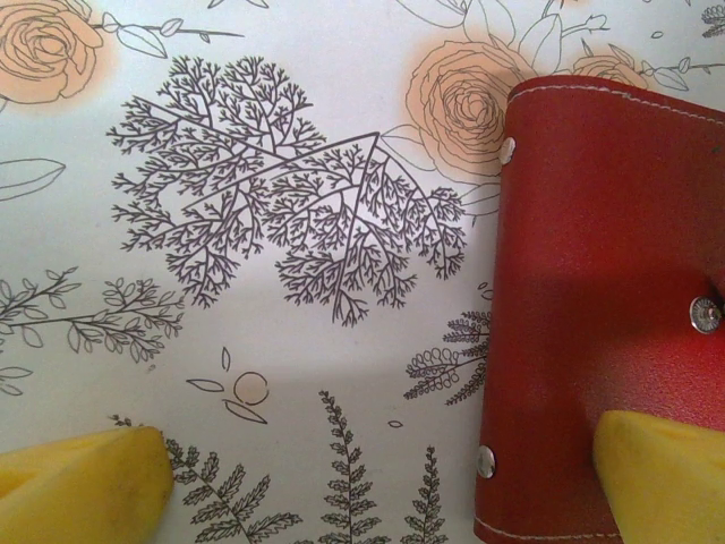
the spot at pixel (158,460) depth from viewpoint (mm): 91
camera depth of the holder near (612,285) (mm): 98
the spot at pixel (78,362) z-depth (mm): 91
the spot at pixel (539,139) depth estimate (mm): 99
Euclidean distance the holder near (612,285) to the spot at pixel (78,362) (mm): 116
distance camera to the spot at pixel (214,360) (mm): 96
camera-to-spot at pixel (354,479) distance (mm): 98
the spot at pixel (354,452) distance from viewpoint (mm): 99
